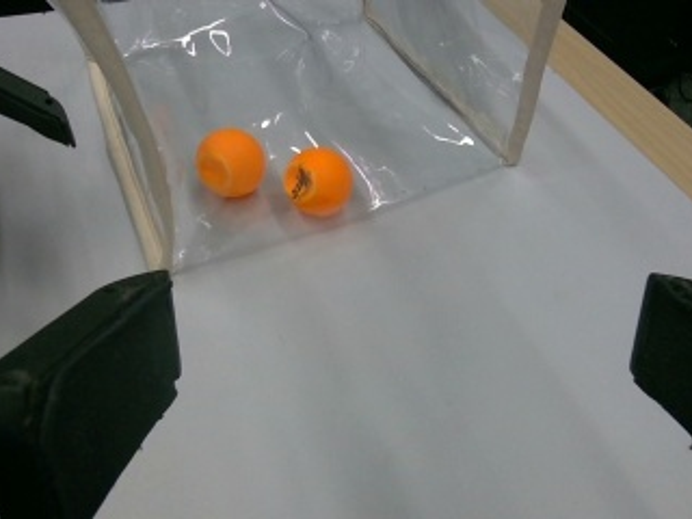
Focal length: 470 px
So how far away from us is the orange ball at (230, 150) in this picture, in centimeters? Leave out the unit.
27.0
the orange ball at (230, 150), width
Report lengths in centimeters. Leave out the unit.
4.0
